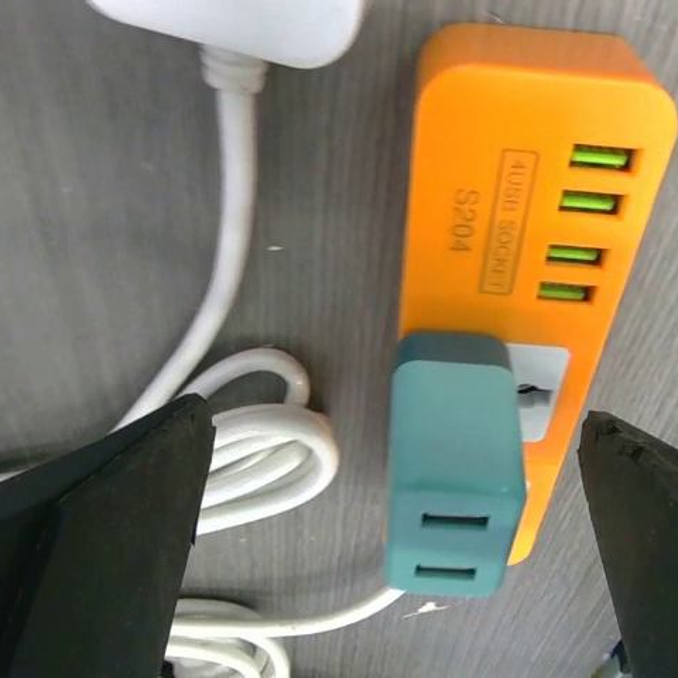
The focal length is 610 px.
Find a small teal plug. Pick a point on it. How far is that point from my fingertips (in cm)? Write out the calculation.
Where the fingertips would meet: at (396, 415), depth ≈ 14.9 cm
Small teal plug: at (456, 473), depth ≈ 11.3 cm
Forward = object depth - fingertip depth = 11.3 - 14.9 = -3.6 cm
Right of the fingertips ≈ 1.2 cm
Down from the fingertips ≈ 0.6 cm
Distance = √(forward² + right² + down²) = √((-3.6)² + 1.2² + 0.6²) = 3.8 cm
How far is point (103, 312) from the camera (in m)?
0.179
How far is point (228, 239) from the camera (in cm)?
15.3
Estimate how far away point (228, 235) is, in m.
0.152
